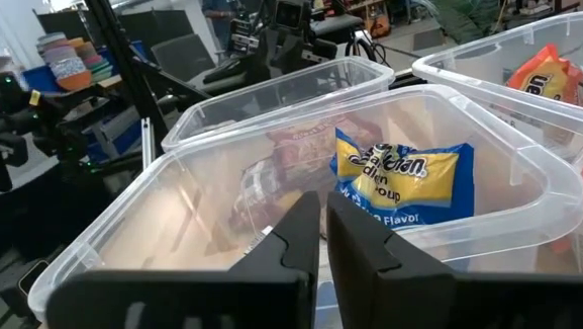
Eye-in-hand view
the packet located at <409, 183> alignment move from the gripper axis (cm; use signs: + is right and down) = [6.8, 4.3]
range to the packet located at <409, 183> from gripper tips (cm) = 13.1
